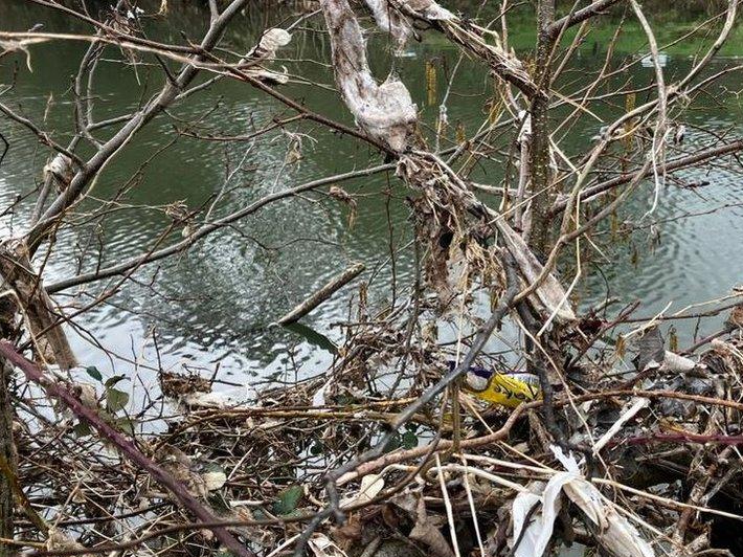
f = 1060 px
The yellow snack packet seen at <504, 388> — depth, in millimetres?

About 2490 mm.

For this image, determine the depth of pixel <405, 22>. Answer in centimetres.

Approximately 223.0 cm.

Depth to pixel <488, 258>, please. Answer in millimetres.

Pixel <488, 258> sits about 2157 mm away.

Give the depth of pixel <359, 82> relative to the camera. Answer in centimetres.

Approximately 218.6 cm.

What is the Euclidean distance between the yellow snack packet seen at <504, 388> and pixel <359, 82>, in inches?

roughly 31.2 in

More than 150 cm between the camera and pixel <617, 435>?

Yes

